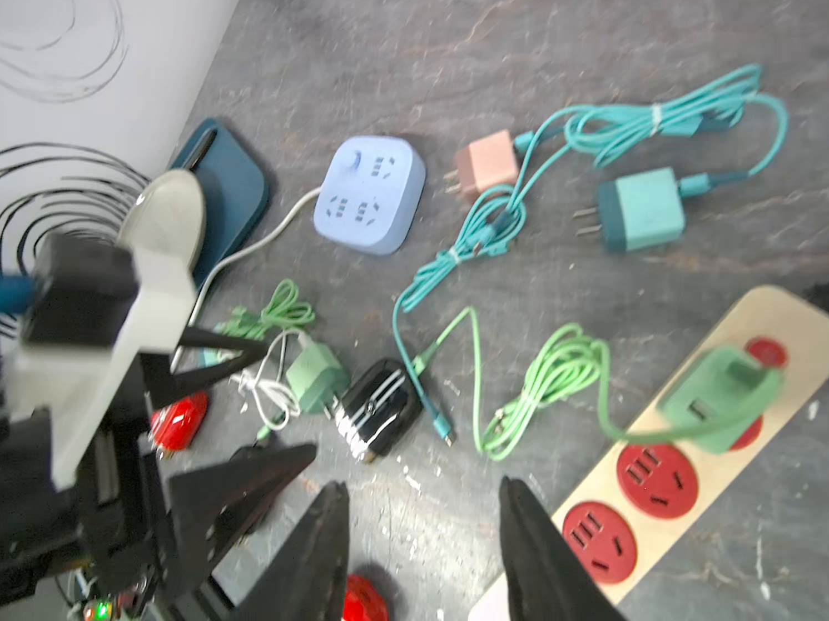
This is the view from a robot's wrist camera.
Which way and how far, on each of its three axes, should the hand travel to reach the teal adapter @ (641, 208)? A rough figure will do.
=> Right 5 inches, up 1 inch, forward 7 inches.
How far is the plugged-in green adapter @ (726, 390) from the end effector fingertips? A rough figure will do.
=> About 5 inches.
